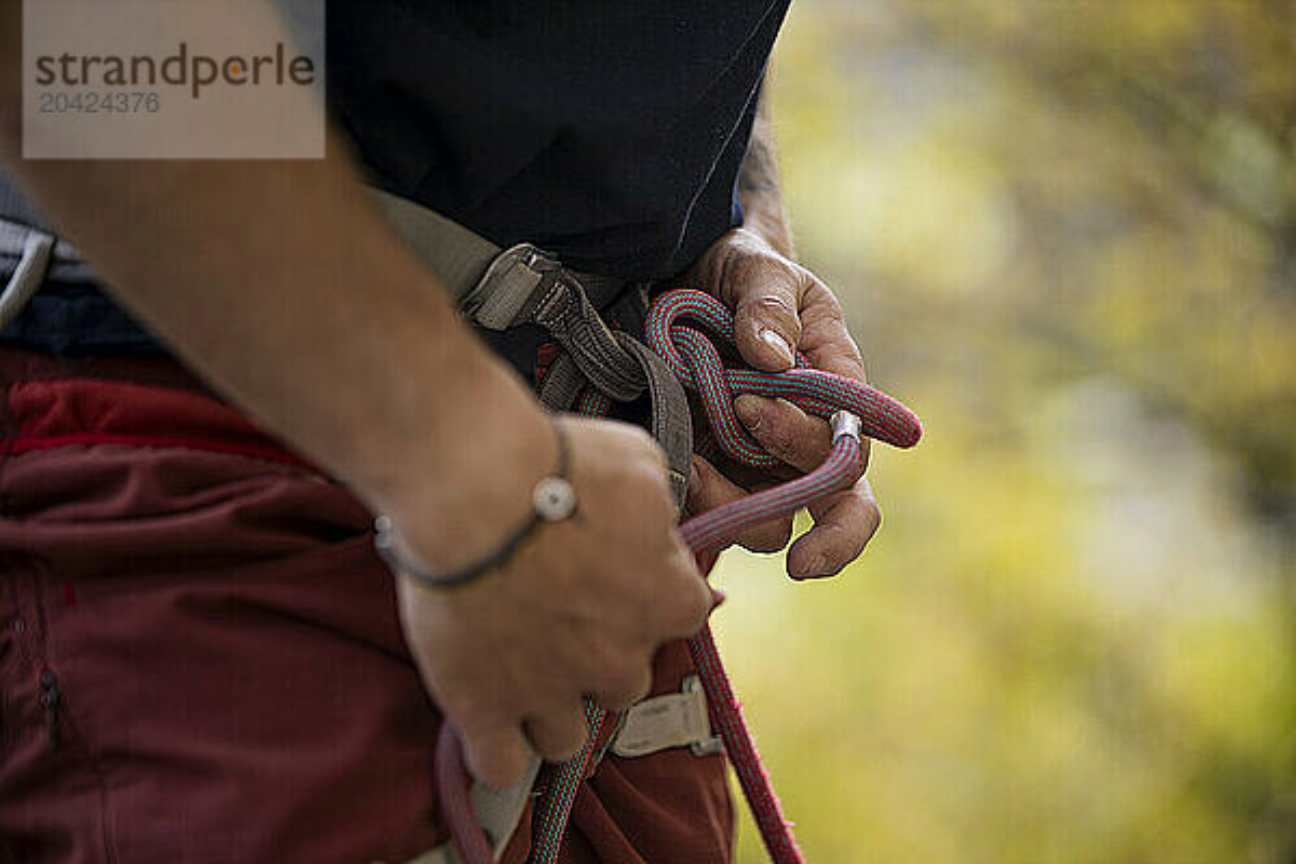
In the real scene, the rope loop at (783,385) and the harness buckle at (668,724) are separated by 5.3 inches, point to point.
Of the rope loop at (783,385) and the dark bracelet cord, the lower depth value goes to the dark bracelet cord.
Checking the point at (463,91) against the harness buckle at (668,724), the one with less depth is the point at (463,91).
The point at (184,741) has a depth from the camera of 25.7 inches.
